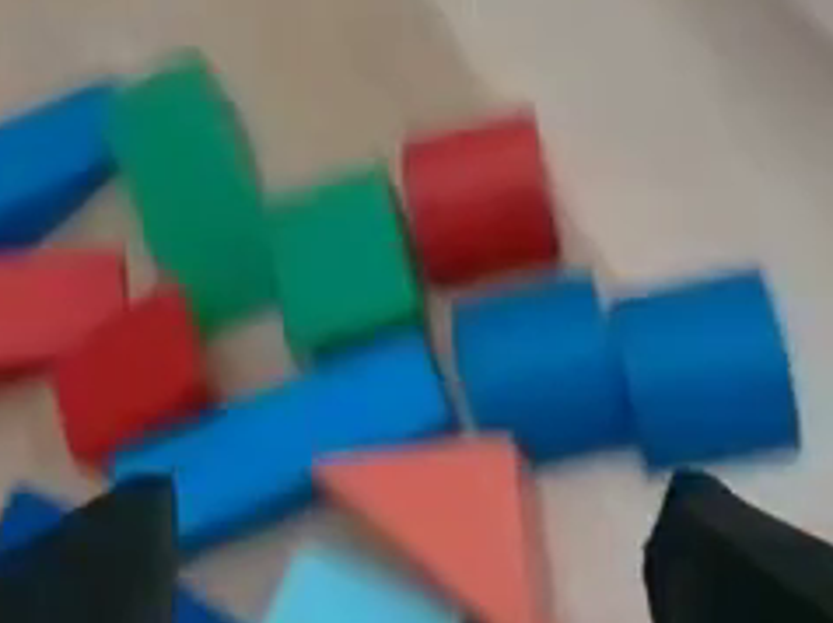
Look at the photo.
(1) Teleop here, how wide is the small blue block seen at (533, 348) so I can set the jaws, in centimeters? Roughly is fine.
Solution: 3cm.
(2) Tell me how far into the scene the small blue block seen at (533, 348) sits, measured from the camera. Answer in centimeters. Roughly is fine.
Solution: 22cm.
